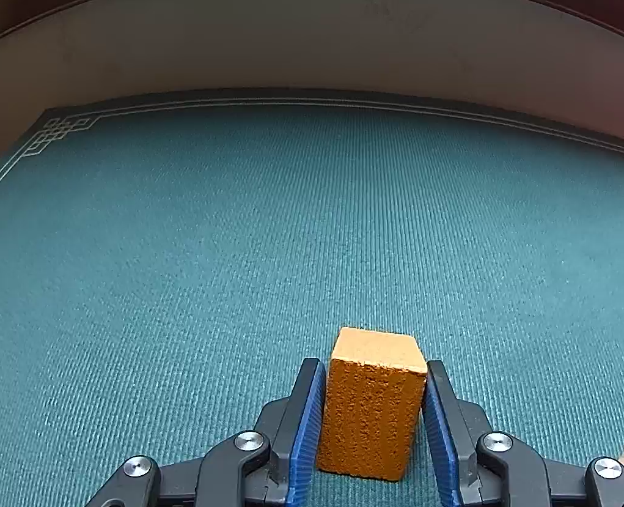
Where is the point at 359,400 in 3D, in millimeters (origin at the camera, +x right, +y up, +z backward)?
(13, -43, -104)

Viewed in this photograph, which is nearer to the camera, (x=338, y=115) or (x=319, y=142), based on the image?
(x=319, y=142)

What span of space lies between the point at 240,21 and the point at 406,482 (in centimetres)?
34.5

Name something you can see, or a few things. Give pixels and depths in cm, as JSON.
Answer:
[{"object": "orange block", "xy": [373, 401], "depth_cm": 10.3}, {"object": "green felt table", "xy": [370, 224], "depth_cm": 19.3}]

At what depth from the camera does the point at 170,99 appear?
1.027 ft

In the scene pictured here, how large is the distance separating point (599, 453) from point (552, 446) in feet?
0.08

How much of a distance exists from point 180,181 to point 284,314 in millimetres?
120

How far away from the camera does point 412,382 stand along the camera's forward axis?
101 mm

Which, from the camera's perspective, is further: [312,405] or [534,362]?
[534,362]

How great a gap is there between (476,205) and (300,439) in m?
0.18

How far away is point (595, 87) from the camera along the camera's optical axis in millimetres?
282

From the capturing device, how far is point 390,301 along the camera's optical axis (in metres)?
0.16

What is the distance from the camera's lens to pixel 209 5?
272 millimetres

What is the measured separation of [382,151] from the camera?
244 millimetres

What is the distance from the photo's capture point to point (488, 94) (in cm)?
31.1

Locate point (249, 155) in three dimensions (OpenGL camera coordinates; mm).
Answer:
(-42, 64, -240)

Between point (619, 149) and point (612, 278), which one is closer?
point (612, 278)

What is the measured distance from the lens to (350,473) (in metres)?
0.11
